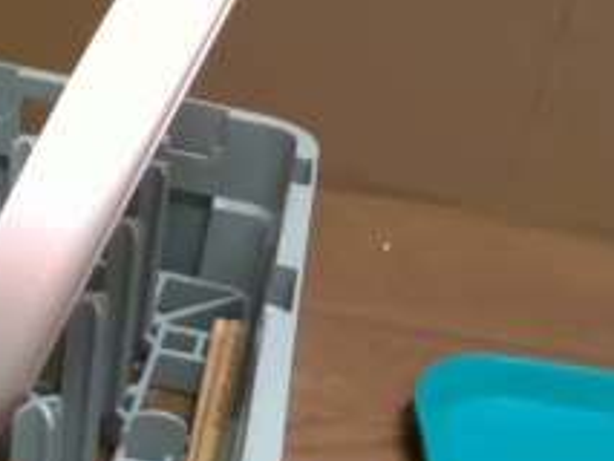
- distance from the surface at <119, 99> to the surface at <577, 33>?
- They're about 43.9 cm apart.
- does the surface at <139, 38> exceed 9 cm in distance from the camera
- yes
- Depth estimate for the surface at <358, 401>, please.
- Roughly 42.0 cm from the viewpoint.
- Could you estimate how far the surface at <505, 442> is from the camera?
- Somewhere near 41.0 cm.
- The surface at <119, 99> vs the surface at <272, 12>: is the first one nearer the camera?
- yes
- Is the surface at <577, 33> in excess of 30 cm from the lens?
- yes
